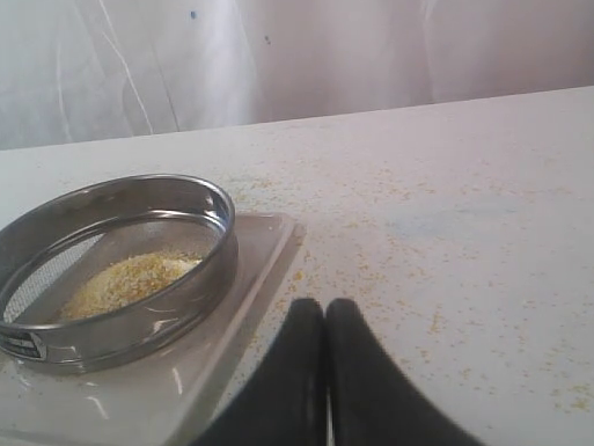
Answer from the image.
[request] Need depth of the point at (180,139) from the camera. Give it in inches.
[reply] 30.2 inches
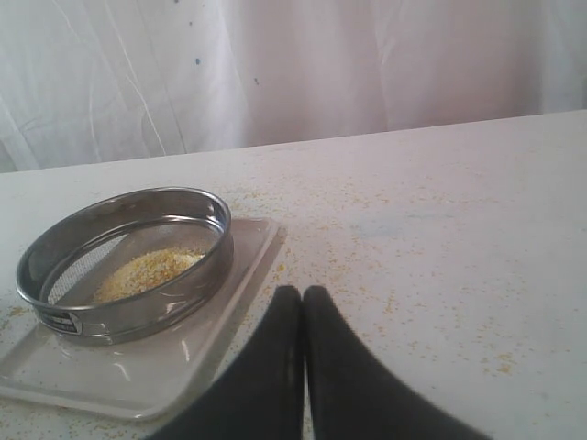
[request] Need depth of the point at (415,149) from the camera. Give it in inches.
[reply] 25.0 inches
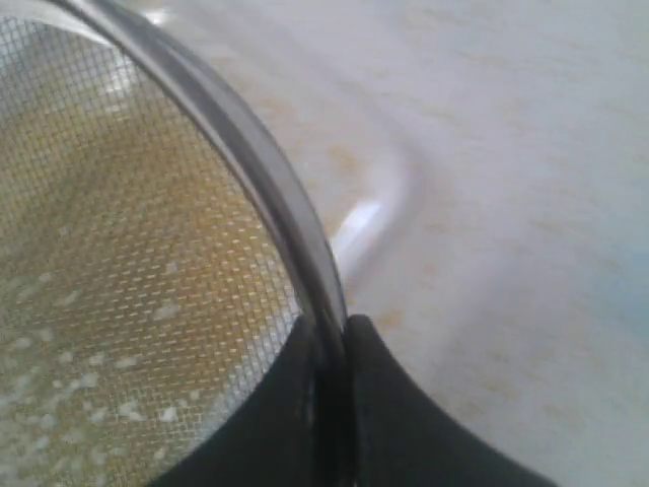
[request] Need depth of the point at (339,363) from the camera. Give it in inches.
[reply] 3.8 inches
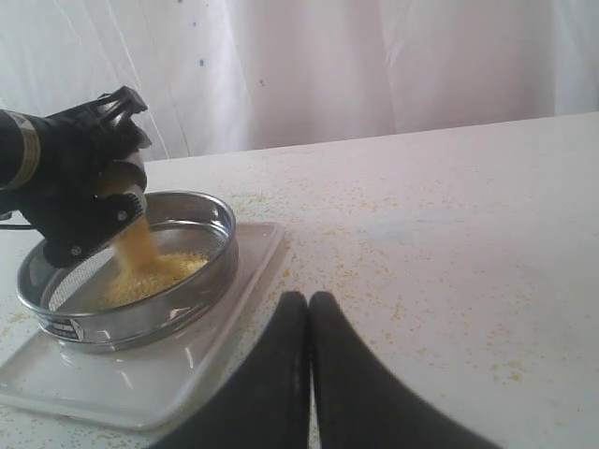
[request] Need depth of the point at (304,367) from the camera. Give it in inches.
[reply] 3.6 inches
